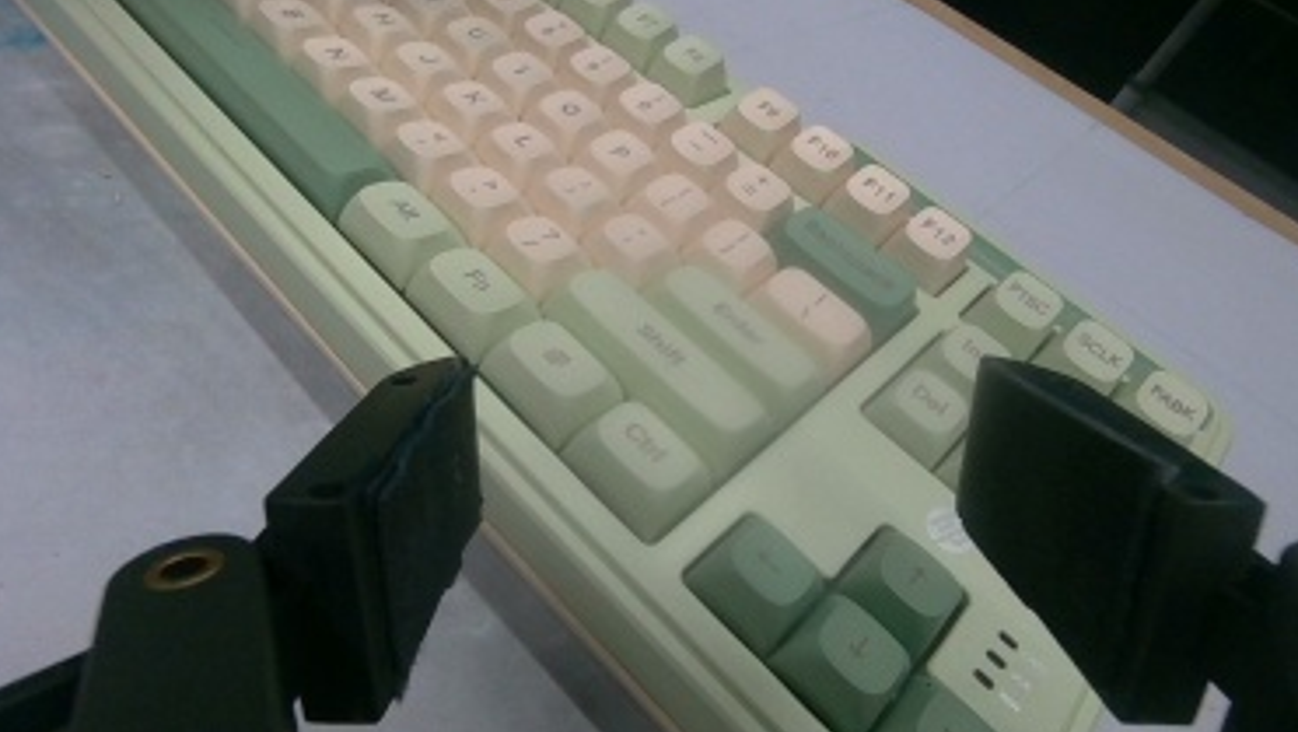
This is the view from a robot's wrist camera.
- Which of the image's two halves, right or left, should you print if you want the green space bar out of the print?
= right
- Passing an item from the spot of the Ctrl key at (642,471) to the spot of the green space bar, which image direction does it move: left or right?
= left
